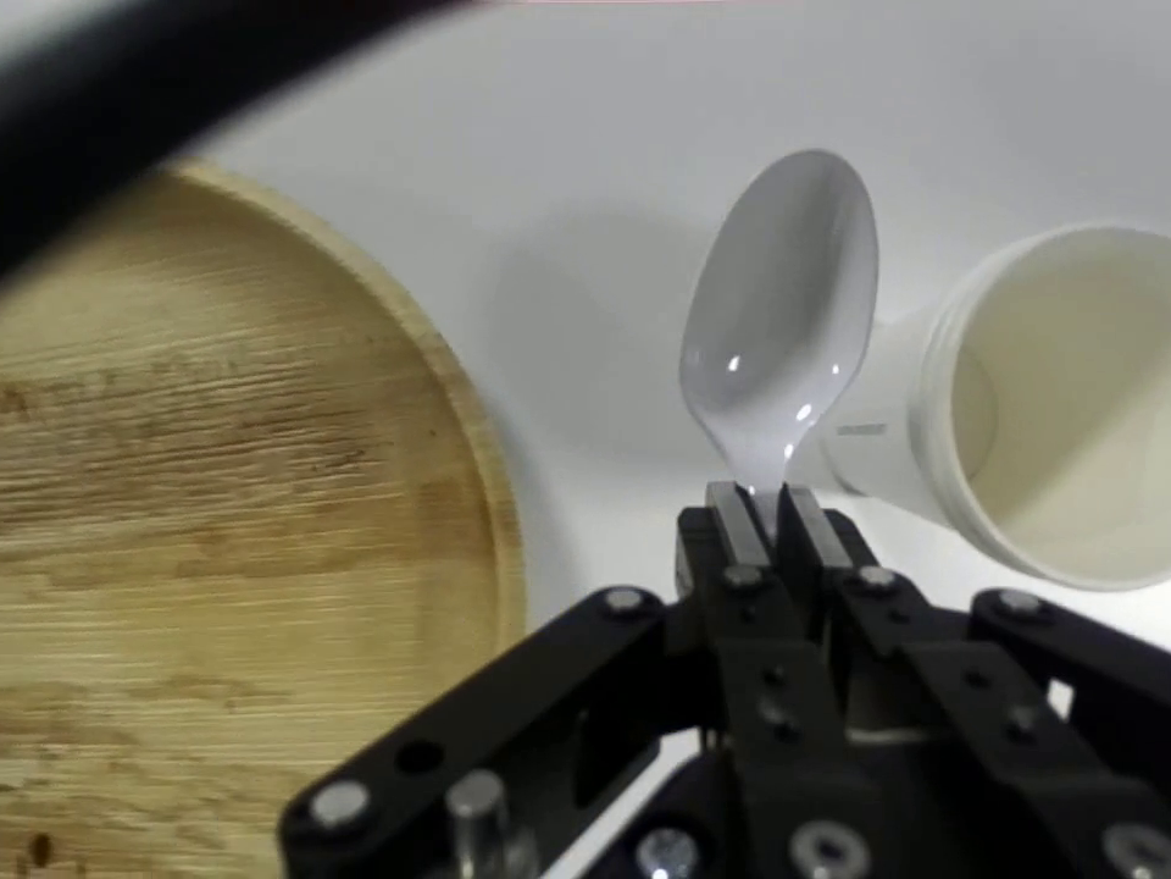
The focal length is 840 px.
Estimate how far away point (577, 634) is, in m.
0.112
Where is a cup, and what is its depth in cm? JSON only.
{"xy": [1109, 402], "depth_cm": 23.4}
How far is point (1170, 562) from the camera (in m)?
0.178
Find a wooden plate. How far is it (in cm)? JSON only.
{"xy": [195, 551], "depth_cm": 24.6}
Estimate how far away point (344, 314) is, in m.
0.244
